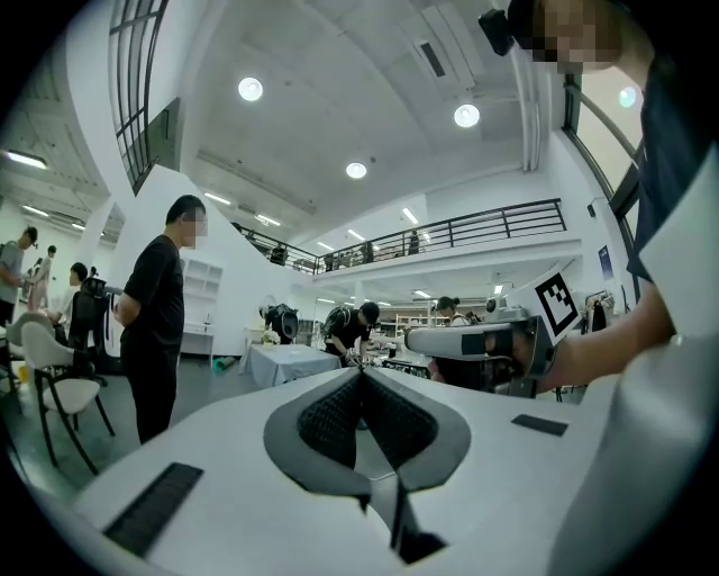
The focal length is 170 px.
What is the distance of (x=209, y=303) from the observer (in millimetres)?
2989

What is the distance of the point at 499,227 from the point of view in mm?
3390

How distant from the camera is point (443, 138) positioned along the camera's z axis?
3.971 m

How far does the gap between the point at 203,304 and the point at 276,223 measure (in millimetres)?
7253

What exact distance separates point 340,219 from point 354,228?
921 mm

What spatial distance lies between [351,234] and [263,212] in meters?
4.971

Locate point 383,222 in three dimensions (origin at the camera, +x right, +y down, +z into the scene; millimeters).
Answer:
(1147, -3063, 7942)

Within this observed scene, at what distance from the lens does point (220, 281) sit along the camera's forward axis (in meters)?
3.246

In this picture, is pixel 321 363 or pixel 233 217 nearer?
pixel 321 363

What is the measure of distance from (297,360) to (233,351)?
3220 mm

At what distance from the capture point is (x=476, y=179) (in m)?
4.132

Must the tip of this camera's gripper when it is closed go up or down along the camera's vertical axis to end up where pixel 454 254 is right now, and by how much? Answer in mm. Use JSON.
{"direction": "up", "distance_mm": 771}

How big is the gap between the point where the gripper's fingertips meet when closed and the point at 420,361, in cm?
208.9

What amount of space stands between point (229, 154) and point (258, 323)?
6.239m

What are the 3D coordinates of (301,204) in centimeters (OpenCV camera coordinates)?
(-285.5, -397.3, 765.5)

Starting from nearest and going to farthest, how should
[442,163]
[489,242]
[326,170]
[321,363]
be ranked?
[321,363] → [489,242] → [442,163] → [326,170]

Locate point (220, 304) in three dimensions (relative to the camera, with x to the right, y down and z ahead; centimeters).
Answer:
(-314.8, 43.2, 322.1)

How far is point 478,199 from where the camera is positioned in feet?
13.179

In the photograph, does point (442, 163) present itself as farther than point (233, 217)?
No

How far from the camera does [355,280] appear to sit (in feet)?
20.169

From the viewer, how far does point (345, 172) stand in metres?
5.747

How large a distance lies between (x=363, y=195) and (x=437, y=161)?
323.9 cm

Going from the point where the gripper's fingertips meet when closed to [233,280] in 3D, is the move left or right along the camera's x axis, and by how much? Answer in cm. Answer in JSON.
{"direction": "left", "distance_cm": 302.7}

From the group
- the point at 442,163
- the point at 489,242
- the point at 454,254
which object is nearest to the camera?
the point at 489,242

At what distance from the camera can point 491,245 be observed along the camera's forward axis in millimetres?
3027

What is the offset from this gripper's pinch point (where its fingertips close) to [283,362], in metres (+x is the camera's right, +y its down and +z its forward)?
(-0.681, 0.632, 1.246)

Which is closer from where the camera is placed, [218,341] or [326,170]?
[218,341]
